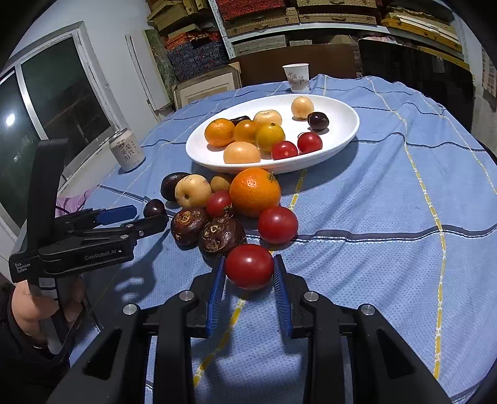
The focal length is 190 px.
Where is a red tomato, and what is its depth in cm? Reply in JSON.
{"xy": [248, 265], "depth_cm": 10.8}
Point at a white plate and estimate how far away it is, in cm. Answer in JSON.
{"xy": [341, 124], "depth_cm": 23.1}
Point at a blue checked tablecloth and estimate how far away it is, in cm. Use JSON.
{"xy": [388, 217], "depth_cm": 13.7}
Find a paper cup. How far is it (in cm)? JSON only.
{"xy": [296, 77], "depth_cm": 40.7}
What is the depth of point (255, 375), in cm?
8.6
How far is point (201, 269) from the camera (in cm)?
15.5
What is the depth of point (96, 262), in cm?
9.5
